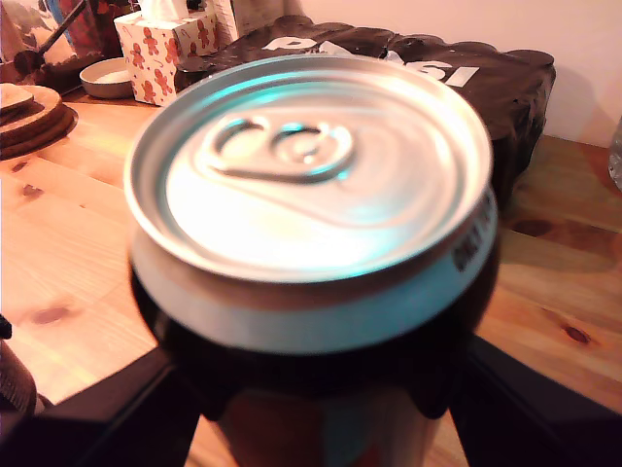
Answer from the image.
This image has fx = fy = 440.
### Depth ordering question: the spot at x=539, y=402 in front of the spot at x=323, y=368 relative to the camera? True or false?
False.

### What's the camera's distance to the spot at x=14, y=23?
75.8cm.

### Checking: how far is the spot at x=485, y=38 from my camera right now?
57.1cm.

